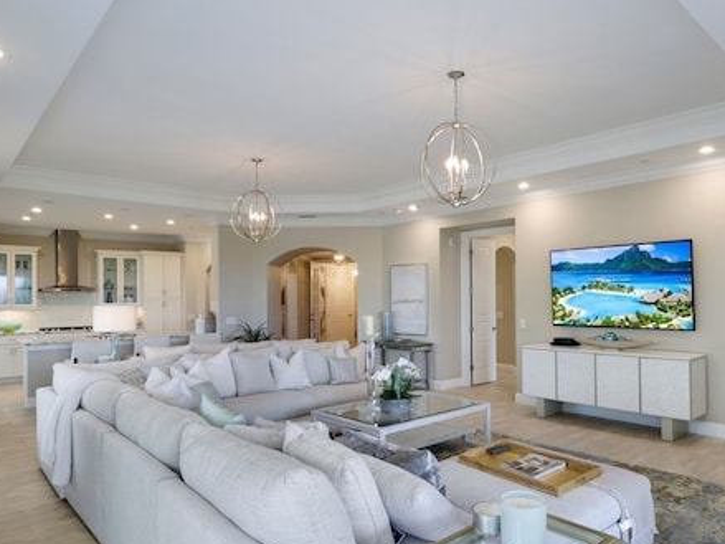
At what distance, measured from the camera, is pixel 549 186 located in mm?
6042

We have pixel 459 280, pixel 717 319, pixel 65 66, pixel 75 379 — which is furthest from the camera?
pixel 459 280

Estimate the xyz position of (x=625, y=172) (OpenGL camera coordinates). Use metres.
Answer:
(2.76, 1.04, -5.34)

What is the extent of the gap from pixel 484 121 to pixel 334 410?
280 centimetres

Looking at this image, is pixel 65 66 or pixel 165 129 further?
pixel 165 129

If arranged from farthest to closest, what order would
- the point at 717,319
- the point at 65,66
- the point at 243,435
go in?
the point at 717,319, the point at 65,66, the point at 243,435

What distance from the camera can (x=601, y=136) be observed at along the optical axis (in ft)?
15.7

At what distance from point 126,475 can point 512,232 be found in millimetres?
6454

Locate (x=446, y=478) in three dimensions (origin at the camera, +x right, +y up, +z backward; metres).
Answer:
(0.44, -1.08, -2.67)

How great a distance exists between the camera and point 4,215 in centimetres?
879

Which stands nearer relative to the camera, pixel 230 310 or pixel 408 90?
pixel 408 90

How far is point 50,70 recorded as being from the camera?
3.24m

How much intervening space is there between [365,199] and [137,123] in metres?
3.59

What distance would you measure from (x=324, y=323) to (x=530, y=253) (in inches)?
257

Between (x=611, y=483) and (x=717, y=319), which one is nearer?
(x=611, y=483)

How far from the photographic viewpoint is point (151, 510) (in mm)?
2211

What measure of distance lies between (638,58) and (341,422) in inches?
131

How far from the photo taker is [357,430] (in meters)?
4.09

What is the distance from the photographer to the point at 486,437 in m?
4.56

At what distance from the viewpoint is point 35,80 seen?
3381 millimetres

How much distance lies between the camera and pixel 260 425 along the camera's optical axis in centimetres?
306

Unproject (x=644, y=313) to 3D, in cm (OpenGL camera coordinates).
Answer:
(295, -43, -523)

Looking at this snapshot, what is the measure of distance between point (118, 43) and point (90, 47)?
0.63ft
